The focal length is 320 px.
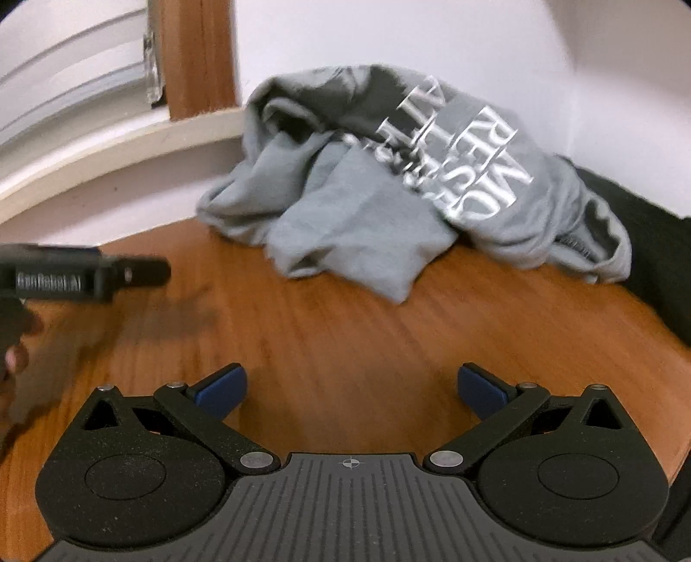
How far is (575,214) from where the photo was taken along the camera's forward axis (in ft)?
0.790

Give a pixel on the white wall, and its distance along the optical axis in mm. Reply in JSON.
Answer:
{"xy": [388, 34], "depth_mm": 299}

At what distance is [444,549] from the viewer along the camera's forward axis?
0.109 feet

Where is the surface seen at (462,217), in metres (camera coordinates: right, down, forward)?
(0.083, -0.059, 0.227)

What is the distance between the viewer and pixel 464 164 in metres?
0.241

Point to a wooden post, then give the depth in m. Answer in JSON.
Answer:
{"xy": [199, 56], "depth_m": 0.248}

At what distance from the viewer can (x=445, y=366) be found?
0.513ft

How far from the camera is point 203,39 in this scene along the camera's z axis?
0.237 metres

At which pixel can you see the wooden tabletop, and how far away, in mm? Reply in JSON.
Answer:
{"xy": [345, 337], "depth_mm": 176}

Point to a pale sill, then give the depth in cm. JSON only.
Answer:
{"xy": [108, 159], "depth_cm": 22.2}

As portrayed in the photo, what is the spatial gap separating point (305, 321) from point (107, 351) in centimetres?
13.1

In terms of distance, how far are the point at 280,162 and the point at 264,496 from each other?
0.790 ft

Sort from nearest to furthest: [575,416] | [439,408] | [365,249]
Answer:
[575,416] → [439,408] → [365,249]

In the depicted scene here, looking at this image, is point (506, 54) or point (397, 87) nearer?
point (397, 87)

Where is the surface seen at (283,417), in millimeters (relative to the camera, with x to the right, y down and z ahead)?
(-31, 54, 134)

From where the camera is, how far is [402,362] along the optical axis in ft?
0.527

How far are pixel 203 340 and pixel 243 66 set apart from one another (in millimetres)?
277

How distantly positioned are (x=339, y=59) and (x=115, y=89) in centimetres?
30.5

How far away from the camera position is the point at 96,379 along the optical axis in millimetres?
139

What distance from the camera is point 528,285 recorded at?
0.216 m

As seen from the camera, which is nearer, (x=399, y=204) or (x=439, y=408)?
(x=439, y=408)
